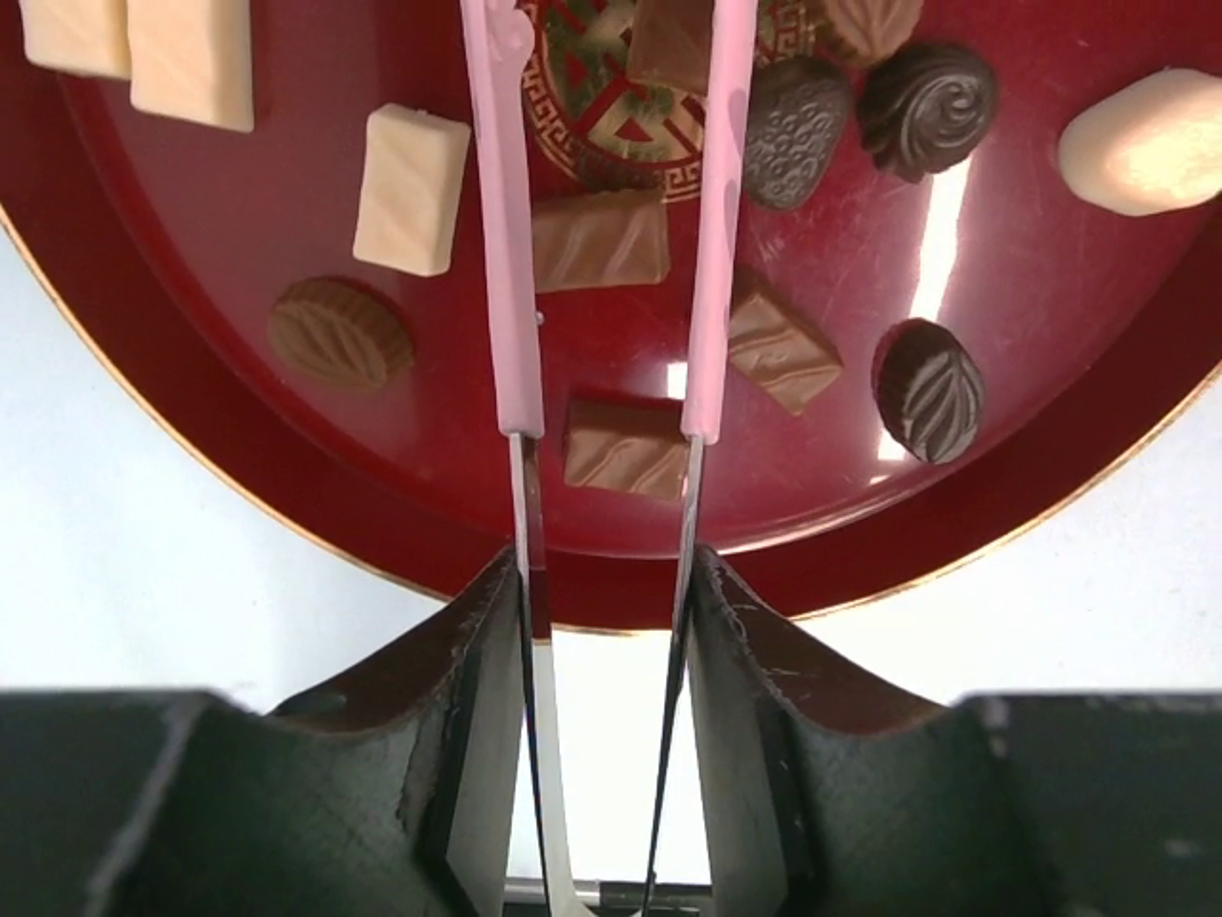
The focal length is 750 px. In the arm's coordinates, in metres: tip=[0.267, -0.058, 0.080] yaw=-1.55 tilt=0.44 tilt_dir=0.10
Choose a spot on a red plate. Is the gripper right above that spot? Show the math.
Red plate: pixel (167, 230)
Going straight down, the gripper lands at: (618, 444)
Offset right in the picture ≈ -0.115 m
Offset up in the picture ≈ 0.053 m
Picture right, in the arm's axes = (cos(yaw), sin(yaw)) = (cos(-1.55), sin(-1.55)) = (0.021, -1.000)
Picture up, in the arm's axes = (-sin(yaw), cos(yaw)) = (1.000, 0.021)
Move = offset right × picture right + offset up × picture up = -0.115 × (0.021, -1.000) + 0.053 × (1.000, 0.021) = (0.051, 0.116) m
Goal = tip + move = (0.267, -0.058) + (0.051, 0.116) = (0.318, 0.058) m
Length of the move = √(0.051² + 0.116²) = 0.127 m
Lined up (within 0.02 m)? 0.127 ≥ 0.02, so no
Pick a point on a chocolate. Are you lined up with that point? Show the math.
Chocolate: pixel (927, 106)
Going straight down, the gripper lands at: (618, 444)
Offset right in the picture ≈ 0.067 m
Offset up in the picture ≈ 0.081 m
Picture right, in the arm's axes = (cos(yaw), sin(yaw)) = (cos(-1.55), sin(-1.55)) = (0.021, -1.000)
Picture up, in the arm's axes = (-sin(yaw), cos(yaw)) = (1.000, 0.021)
Move = offset right × picture right + offset up × picture up = 0.067 × (0.021, -1.000) + 0.081 × (1.000, 0.021) = (0.082, -0.065) m
Goal = tip + move = (0.267, -0.058) + (0.082, -0.065) = (0.349, -0.123) m
Length of the move = √(0.082² + (-0.065)²) = 0.105 m
Lined up (within 0.02 m)? 0.105 ≥ 0.02, so no
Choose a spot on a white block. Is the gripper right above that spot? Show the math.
White block: pixel (413, 148)
Going straight down, the gripper lands at: (618, 444)
Offset right in the picture ≈ -0.044 m
Offset up in the picture ≈ 0.073 m
Picture right, in the arm's axes = (cos(yaw), sin(yaw)) = (cos(-1.55), sin(-1.55)) = (0.021, -1.000)
Picture up, in the arm's axes = (-sin(yaw), cos(yaw)) = (1.000, 0.021)
Move = offset right × picture right + offset up × picture up = -0.044 × (0.021, -1.000) + 0.073 × (1.000, 0.021) = (0.072, 0.046) m
Goal = tip + move = (0.267, -0.058) + (0.072, 0.046) = (0.339, -0.012) m
Length of the move = √(0.072² + 0.046²) = 0.085 m
Lined up (within 0.02 m)? 0.085 ≥ 0.02, so no
